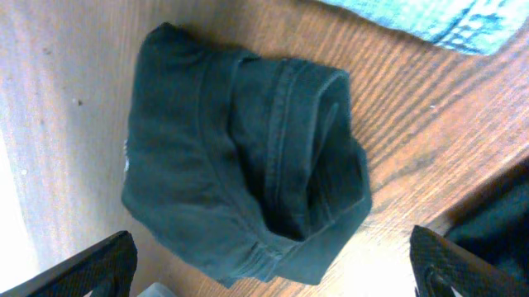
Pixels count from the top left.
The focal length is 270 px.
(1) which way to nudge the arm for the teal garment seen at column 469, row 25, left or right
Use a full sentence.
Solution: Aligning the TCP with the teal garment seen at column 469, row 25 requires a shift to the right.
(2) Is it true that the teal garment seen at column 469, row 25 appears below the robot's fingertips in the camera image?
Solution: No.
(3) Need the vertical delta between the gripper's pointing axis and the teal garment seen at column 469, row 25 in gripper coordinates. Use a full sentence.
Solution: The end-effector-frame vertical offset from the gripper line to the teal garment seen at column 469, row 25 comes out to 7 centimetres up.
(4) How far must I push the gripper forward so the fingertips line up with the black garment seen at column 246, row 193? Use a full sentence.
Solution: In the pointing direction, the distance still to close between the jaws and the black garment seen at column 246, row 193 is 4 centimetres.
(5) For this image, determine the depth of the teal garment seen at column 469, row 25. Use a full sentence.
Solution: The teal garment seen at column 469, row 25 lies at roughly 8 centimetres from the camera.
